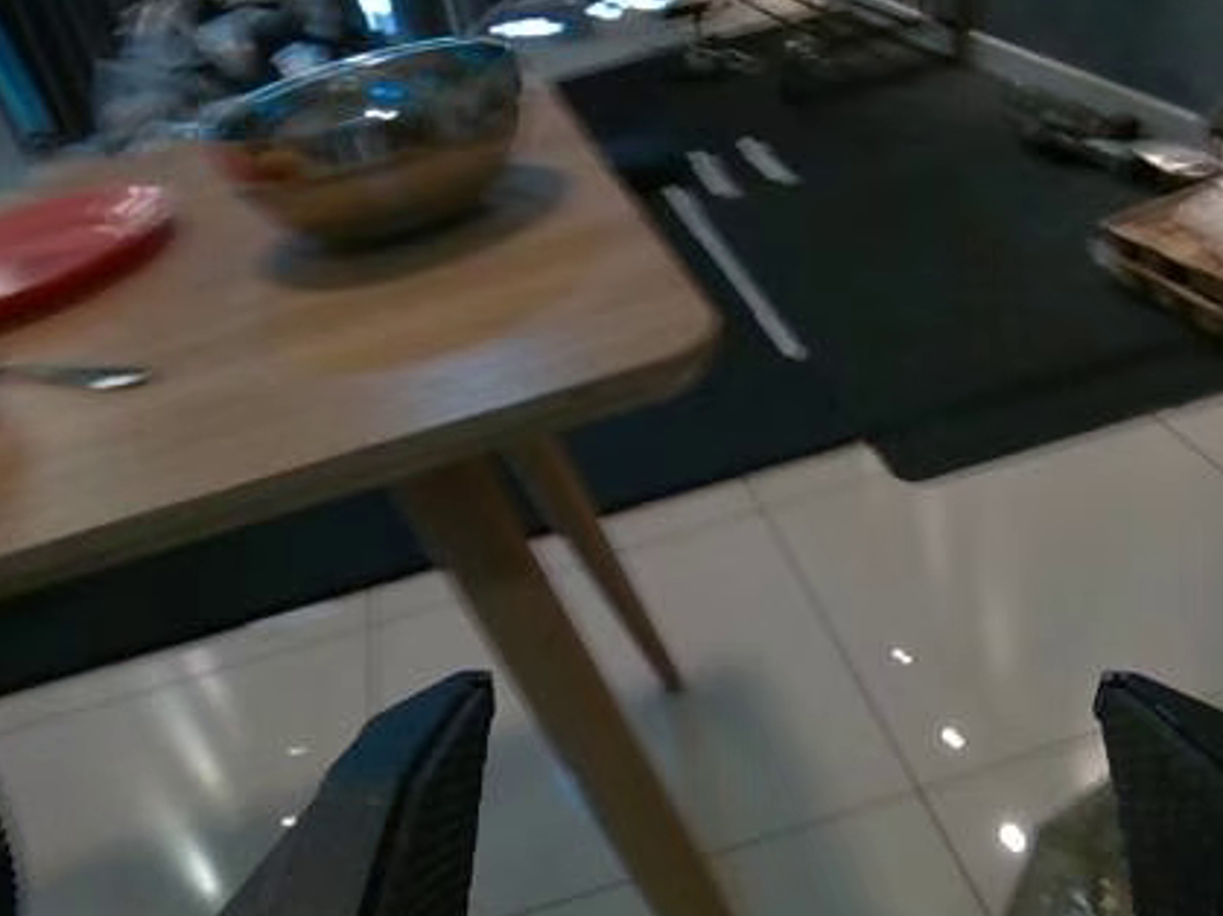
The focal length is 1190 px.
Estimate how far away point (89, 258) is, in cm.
65.4
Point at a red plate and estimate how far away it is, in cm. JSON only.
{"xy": [27, 252], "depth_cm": 73.0}
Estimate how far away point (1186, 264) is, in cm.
169.0
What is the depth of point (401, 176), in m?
0.574
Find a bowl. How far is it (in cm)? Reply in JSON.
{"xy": [377, 147], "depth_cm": 56.3}
